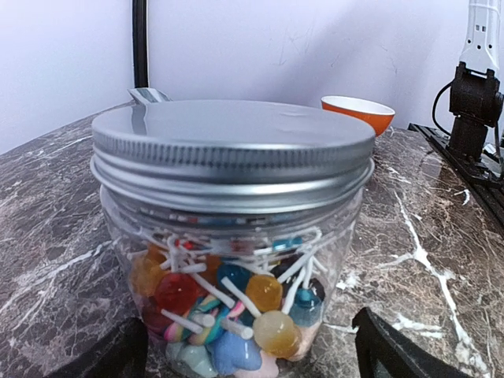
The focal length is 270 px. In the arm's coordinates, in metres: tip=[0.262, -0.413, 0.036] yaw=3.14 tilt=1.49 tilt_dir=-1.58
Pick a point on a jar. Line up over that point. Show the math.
Jar: at (228, 294)
Going straight down, the gripper lands at: (248, 364)
Error right in the image ≈ -0.008 m
Error up in the image ≈ -0.004 m
Image right, in the arm's axes = (cos(yaw), sin(yaw)) = (cos(3.14), sin(3.14)) = (-1.000, 0.002)
Image up, in the arm's axes = (-sin(yaw), cos(yaw)) = (-0.002, -1.000)
Move = error right · image right + error up · image up = -0.008 · (-1.000, 0.002) + (-0.004) · (-0.002, -1.000) = (0.008, 0.004) m
New position = tip + move = (0.262, -0.413) + (0.008, 0.004) = (0.270, -0.409) m
Length of the move = √(0.008² + 0.004²) = 0.009 m
Lined up before the move (within 0.02 m)? 0.009 < 0.02, so yes
